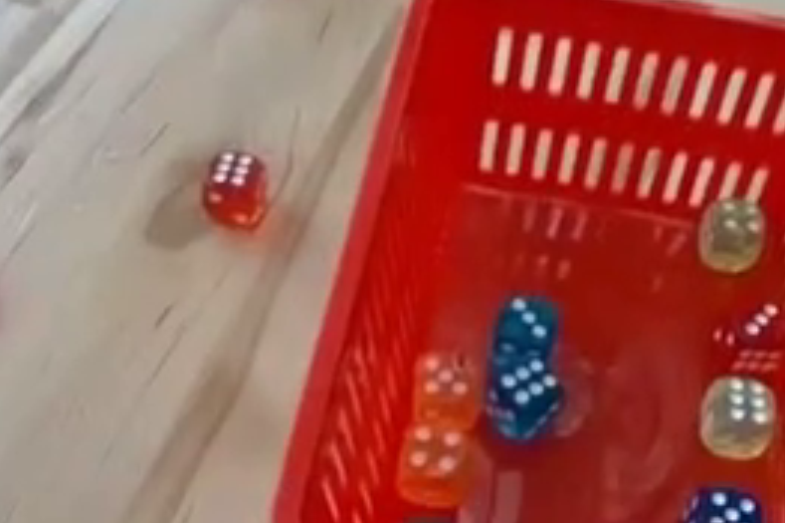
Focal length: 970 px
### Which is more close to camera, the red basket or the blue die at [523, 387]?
For the red basket versus the blue die at [523, 387], closer to the camera is the blue die.

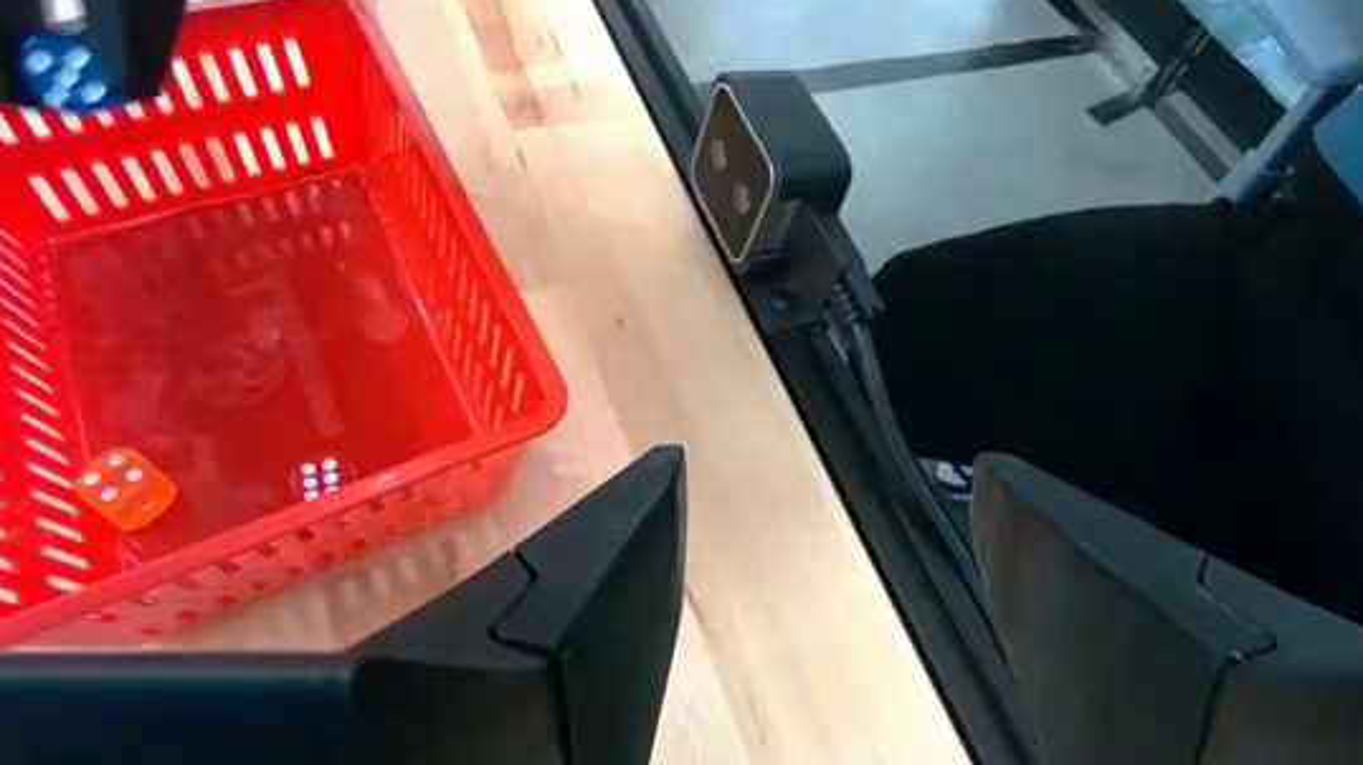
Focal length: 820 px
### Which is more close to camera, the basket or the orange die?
For the basket versus the orange die, closer to the camera is the orange die.

